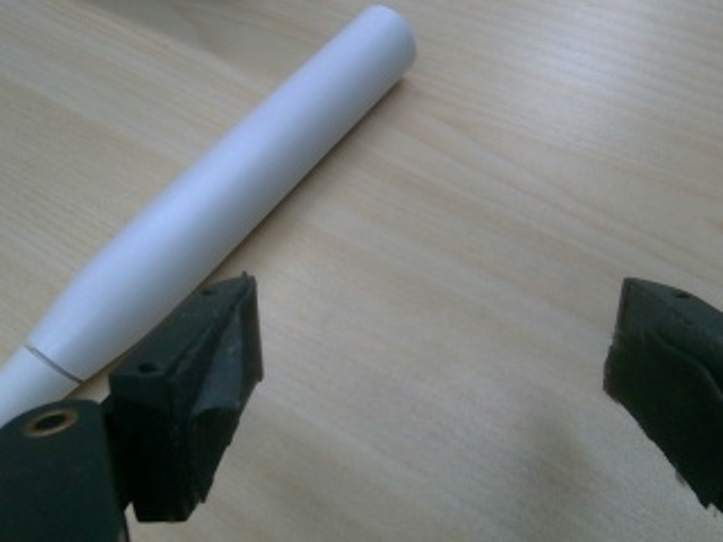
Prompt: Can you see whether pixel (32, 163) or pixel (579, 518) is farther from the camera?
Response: pixel (32, 163)

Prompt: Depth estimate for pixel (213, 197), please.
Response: 15 cm

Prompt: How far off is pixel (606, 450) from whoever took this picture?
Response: 12 cm

